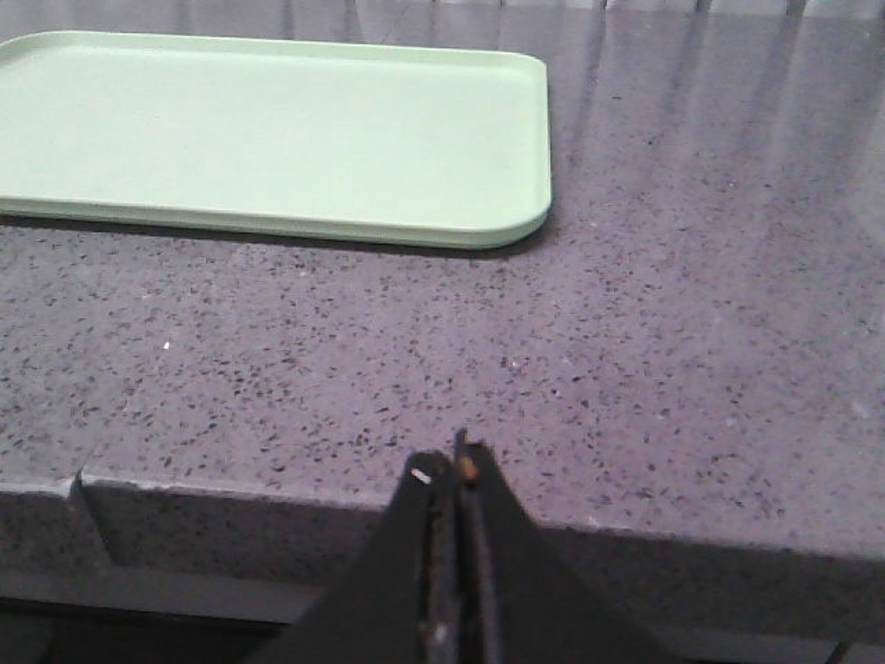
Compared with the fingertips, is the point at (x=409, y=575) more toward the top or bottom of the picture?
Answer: Bottom.
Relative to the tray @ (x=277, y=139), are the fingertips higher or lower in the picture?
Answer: Lower.
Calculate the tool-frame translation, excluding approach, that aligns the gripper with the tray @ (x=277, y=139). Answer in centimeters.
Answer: Left by 9.2 cm, then up by 3.1 cm.
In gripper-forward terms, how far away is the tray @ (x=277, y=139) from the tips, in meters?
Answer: 0.279 m.
